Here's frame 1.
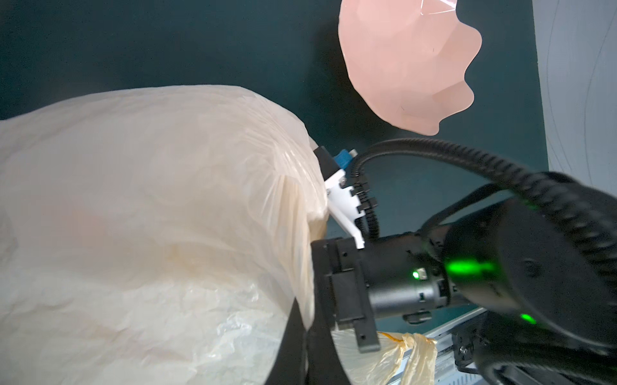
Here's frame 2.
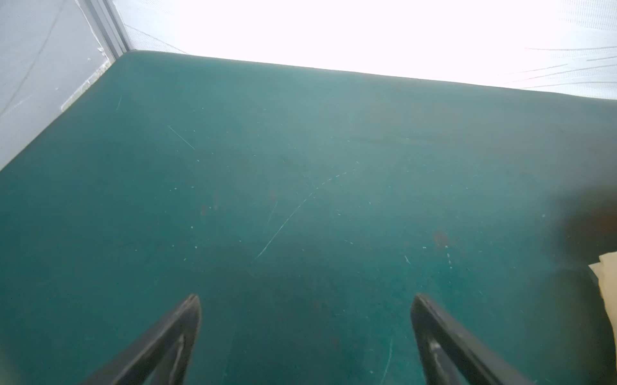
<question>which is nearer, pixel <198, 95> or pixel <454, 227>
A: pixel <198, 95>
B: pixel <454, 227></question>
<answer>B</answer>
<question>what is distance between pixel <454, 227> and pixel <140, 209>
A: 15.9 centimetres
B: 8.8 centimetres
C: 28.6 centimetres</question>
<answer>C</answer>
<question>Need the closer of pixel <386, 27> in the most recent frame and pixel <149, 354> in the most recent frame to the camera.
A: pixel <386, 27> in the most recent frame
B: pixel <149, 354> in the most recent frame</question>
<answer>B</answer>
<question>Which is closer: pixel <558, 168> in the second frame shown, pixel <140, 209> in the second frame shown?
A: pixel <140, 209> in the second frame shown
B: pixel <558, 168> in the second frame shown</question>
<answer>A</answer>
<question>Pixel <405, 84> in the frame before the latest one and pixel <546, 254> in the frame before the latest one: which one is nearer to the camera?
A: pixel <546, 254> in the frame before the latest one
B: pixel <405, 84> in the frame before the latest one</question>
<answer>A</answer>
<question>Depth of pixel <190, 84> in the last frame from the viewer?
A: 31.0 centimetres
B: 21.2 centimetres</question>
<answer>A</answer>
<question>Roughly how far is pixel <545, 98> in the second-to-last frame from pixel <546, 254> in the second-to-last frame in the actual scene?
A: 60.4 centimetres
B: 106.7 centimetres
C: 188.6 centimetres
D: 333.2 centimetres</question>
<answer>A</answer>
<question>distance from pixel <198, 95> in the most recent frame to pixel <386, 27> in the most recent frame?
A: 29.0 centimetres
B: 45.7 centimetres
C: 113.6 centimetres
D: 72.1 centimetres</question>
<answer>A</answer>
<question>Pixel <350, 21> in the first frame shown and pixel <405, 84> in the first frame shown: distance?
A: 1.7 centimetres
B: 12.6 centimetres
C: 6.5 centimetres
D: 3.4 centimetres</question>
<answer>B</answer>
